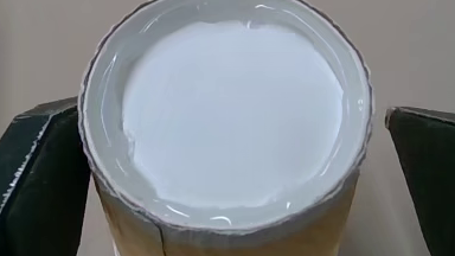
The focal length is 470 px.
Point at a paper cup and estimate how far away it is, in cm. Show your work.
Location: (275, 244)
Opposite edges: (80, 104), (356, 176)
Span in the image = sqrt((356 - 80)^2 + (176 - 104)^2) = 285 px
Physical span: about 4.7 cm
Distance = focal length * physical span / span in the image = 470 * 4.7 / 285 = 7.8 cm
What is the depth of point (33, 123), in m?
0.076
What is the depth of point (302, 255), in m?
0.079
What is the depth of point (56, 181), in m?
0.074
